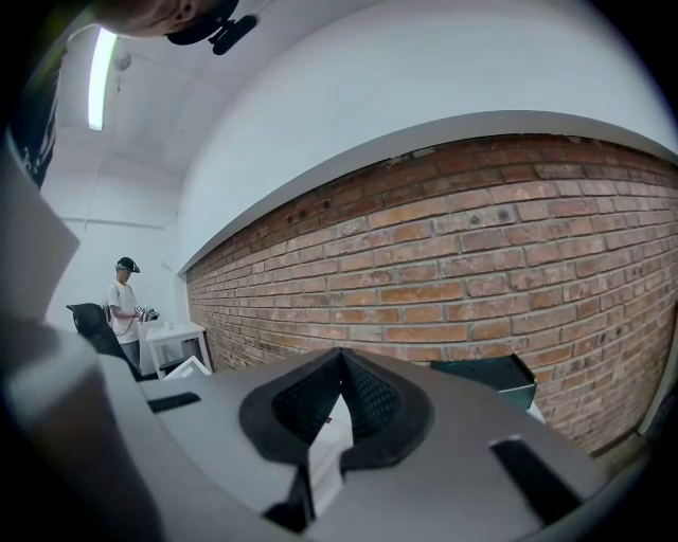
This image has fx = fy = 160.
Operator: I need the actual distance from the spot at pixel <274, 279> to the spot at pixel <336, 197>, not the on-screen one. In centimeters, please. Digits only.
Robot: 45.5
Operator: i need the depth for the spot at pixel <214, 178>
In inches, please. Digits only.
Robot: 34.9
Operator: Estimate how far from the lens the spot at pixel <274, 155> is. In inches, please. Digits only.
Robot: 20.5
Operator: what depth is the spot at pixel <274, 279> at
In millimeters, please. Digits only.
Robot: 715
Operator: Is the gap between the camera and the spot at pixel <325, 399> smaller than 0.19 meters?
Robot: yes
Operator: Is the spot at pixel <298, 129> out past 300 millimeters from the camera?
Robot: yes
